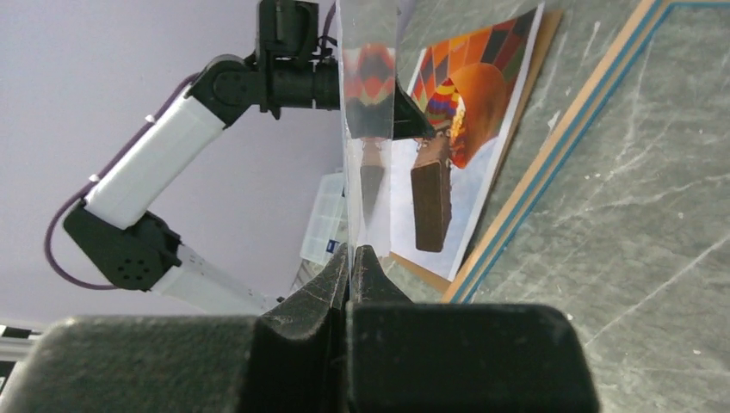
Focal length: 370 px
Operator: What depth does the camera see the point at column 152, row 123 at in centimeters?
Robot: 42.8 cm
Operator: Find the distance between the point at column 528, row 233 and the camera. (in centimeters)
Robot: 42.9 cm
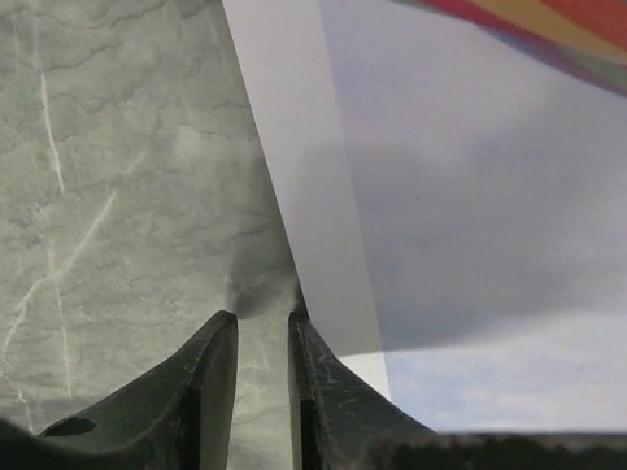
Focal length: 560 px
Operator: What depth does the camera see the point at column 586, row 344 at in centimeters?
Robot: 13.5 cm
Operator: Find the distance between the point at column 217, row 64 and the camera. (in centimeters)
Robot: 11.1 cm
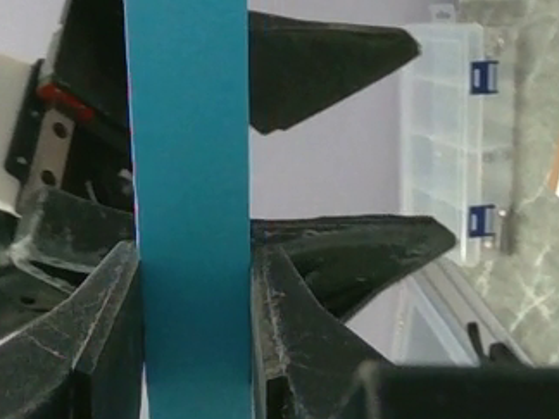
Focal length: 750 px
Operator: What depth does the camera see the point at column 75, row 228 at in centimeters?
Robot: 20.2 cm
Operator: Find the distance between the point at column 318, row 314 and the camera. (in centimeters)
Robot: 10.0 cm
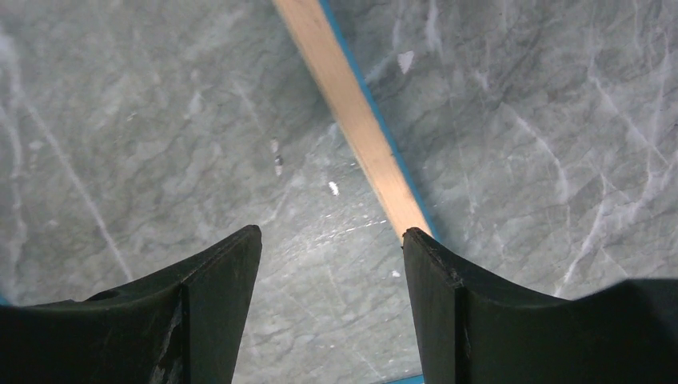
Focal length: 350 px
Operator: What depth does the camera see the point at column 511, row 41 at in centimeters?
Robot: 15.2 cm
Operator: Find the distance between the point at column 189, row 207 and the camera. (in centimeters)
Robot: 20.8 cm
